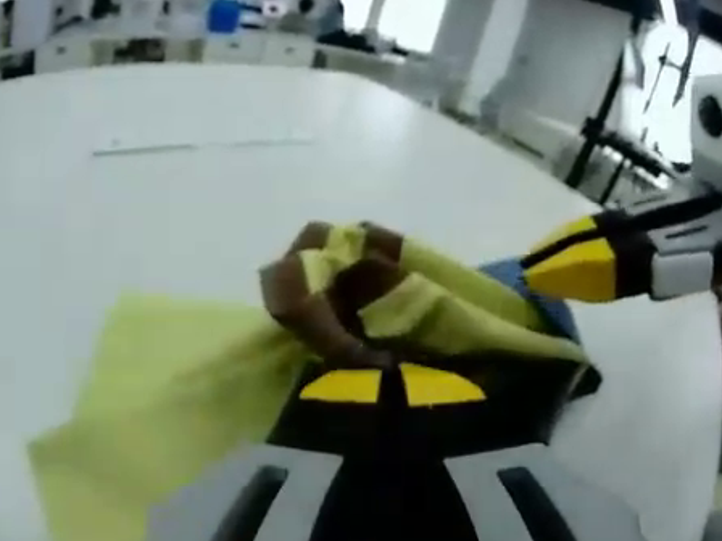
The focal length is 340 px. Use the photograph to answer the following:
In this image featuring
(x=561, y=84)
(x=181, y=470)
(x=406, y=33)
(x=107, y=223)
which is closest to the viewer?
(x=181, y=470)

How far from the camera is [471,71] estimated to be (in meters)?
3.42

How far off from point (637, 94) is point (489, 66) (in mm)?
3620

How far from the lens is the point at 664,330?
0.820 ft

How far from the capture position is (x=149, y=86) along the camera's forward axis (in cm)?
48.1

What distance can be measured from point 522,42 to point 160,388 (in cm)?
514.3

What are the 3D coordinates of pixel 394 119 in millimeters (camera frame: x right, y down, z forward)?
(60, -283, 602)

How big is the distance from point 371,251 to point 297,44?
2.36 m

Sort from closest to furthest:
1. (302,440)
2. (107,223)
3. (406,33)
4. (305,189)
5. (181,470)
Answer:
(302,440), (181,470), (107,223), (305,189), (406,33)

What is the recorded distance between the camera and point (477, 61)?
3.33m

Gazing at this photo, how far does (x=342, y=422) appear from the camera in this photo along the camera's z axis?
3.28 inches

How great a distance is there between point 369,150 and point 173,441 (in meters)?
0.40

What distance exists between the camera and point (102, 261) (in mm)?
173

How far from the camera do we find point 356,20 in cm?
469.2

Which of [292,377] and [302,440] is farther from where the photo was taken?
[292,377]

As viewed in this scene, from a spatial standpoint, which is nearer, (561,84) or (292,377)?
(292,377)

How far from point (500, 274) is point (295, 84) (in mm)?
695

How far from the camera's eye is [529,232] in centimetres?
34.9

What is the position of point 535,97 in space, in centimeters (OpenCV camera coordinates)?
(229.9, -222.9, 366.2)

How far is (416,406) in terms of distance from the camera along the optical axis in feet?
0.29

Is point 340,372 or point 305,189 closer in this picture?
point 340,372

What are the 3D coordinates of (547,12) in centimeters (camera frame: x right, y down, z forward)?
(249.8, -342.4, 312.7)

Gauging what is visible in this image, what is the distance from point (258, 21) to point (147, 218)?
17.435ft
